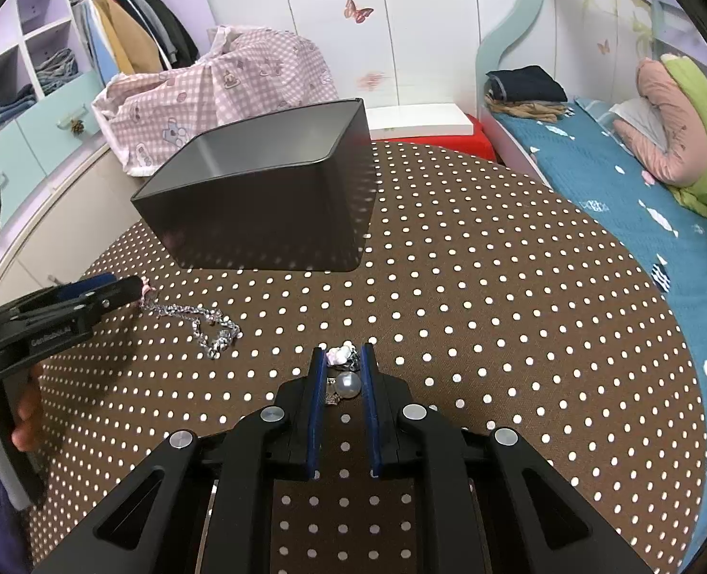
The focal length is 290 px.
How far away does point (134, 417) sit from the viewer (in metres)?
0.126

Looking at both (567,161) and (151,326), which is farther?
(567,161)

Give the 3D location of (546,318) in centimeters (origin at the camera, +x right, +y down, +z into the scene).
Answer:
(9.7, 1.6, 12.5)

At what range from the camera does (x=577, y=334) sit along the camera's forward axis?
0.378 feet

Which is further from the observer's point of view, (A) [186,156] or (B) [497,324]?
(A) [186,156]

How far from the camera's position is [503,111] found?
92.0 cm

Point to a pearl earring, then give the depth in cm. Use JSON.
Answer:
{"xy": [347, 383], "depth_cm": 12.6}

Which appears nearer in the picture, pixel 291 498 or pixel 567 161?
pixel 291 498

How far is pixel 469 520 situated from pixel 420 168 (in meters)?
0.231

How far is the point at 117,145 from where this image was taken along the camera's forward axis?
1.976 feet

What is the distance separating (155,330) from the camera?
0.165m

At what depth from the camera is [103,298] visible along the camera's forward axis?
0.466ft

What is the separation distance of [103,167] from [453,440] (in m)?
1.022

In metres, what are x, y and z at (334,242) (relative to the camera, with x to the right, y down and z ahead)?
(-0.010, -0.023, 0.150)

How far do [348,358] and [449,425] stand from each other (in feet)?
0.217

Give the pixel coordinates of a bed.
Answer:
(633,180)

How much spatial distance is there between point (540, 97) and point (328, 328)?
1.272m

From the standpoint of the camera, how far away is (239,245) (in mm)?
165

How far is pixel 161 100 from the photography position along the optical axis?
20.70 inches
